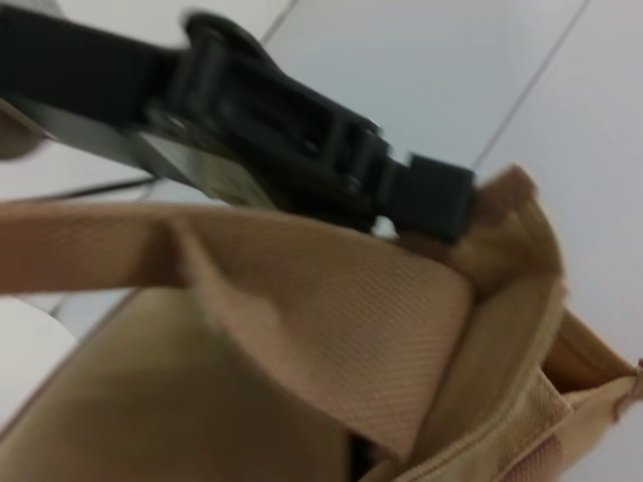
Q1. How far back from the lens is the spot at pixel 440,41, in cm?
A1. 68.9 cm.

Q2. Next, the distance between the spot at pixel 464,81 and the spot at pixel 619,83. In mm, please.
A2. About 149 mm, straight-line.

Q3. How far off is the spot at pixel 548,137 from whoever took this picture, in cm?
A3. 59.0 cm, roughly.

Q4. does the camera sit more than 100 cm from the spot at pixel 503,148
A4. No.

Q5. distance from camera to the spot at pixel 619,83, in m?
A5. About 0.590 m.

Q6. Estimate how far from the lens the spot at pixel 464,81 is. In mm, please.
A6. Depth: 652 mm.

